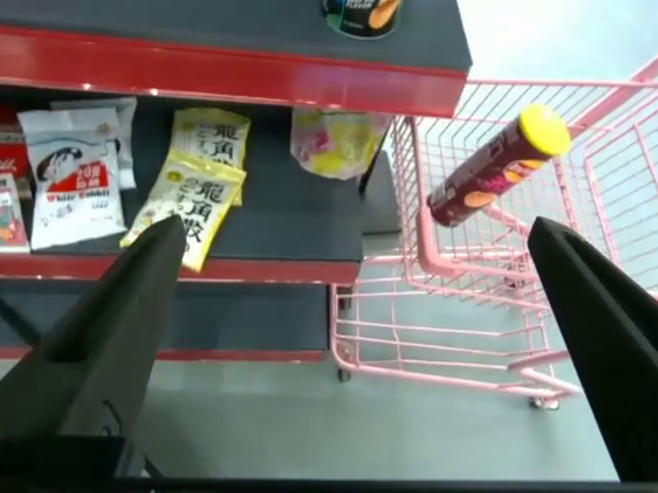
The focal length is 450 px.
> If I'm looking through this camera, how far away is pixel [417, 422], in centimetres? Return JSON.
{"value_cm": 114.4}
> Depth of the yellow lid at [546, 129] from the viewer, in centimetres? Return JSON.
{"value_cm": 52.3}
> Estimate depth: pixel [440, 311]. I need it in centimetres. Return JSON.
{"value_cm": 126.6}
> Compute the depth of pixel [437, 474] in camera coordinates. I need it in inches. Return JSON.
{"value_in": 43.4}
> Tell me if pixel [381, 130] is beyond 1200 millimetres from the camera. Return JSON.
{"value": false}
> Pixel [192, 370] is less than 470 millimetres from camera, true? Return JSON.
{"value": false}
